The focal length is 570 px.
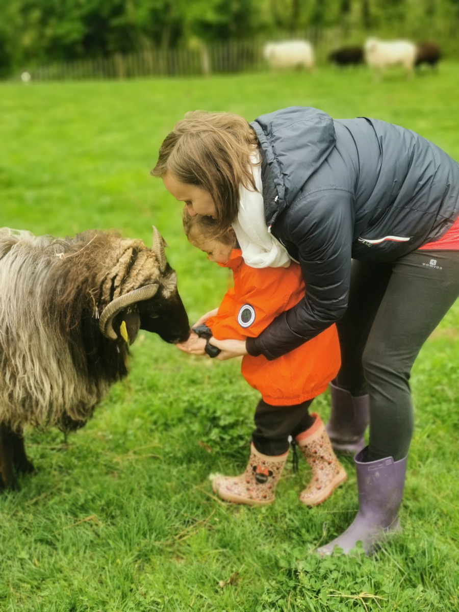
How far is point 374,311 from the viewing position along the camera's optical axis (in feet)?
10.00

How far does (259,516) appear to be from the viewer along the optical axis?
3104mm

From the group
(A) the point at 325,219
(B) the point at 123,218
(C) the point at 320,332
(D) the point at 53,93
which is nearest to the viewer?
(A) the point at 325,219

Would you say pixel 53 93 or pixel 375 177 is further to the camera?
pixel 53 93

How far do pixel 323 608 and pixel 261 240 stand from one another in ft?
5.24

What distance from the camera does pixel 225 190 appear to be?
2197mm

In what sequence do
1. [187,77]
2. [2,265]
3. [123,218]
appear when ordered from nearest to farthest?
[2,265]
[123,218]
[187,77]

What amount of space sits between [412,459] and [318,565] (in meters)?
1.13

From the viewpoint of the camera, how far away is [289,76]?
2242cm

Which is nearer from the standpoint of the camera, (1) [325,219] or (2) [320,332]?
(1) [325,219]

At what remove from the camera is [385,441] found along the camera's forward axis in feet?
8.89

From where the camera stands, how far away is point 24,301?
2932 millimetres

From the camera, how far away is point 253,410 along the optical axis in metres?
3.97

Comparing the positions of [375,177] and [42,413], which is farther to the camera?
[42,413]

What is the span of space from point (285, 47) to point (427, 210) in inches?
980

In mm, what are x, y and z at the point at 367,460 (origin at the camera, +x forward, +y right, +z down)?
(2844, 687, 771)

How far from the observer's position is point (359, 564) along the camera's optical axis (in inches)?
104

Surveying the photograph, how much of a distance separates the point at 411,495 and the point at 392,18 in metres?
34.7

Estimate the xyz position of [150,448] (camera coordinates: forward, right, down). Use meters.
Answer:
(3.72, -0.51, 0.93)

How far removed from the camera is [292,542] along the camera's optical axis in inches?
115

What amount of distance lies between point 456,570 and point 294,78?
21279mm

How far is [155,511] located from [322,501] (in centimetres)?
93

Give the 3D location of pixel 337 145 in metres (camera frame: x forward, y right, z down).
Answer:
(2.29, 0.43, -0.64)
